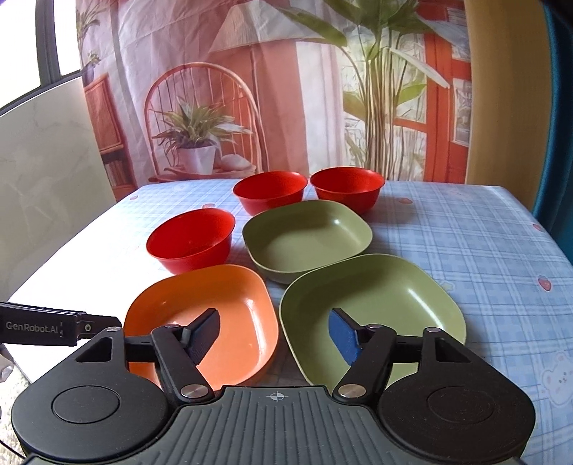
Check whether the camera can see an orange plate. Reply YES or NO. YES
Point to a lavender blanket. I don't see the lavender blanket anywhere in the frame.
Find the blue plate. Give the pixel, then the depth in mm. I don't see any blue plate in this image.
